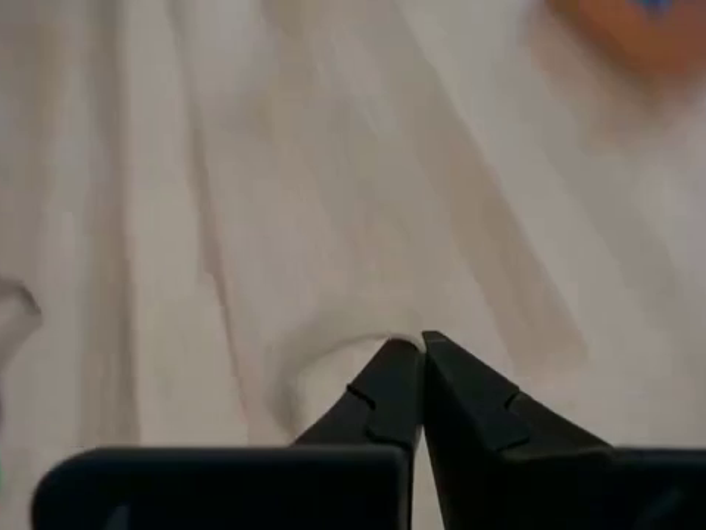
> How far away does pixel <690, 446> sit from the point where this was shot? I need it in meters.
Approx. 0.23 m
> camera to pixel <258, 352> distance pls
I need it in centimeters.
Approx. 24 cm
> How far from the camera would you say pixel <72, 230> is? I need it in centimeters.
Approx. 27 cm
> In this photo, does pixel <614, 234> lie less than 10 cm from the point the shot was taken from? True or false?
False
